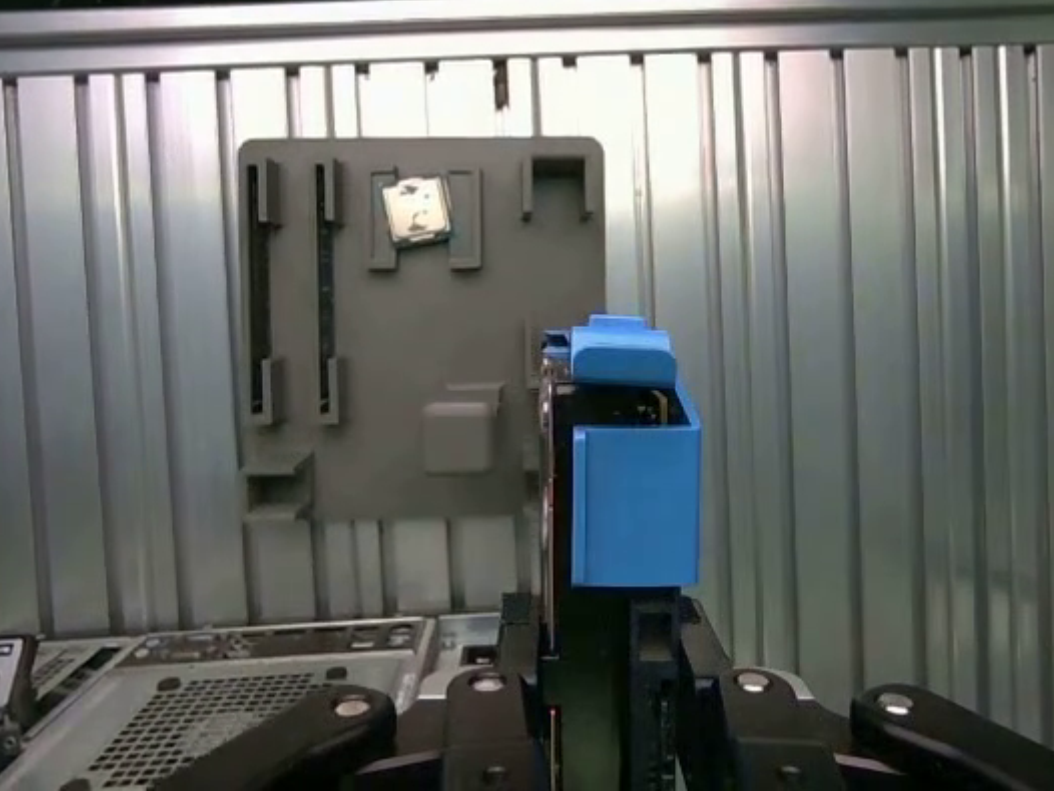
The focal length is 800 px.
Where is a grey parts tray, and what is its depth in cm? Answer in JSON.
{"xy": [409, 265], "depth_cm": 45.1}
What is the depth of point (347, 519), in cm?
45.7
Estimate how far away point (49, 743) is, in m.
0.336
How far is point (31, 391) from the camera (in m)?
0.452
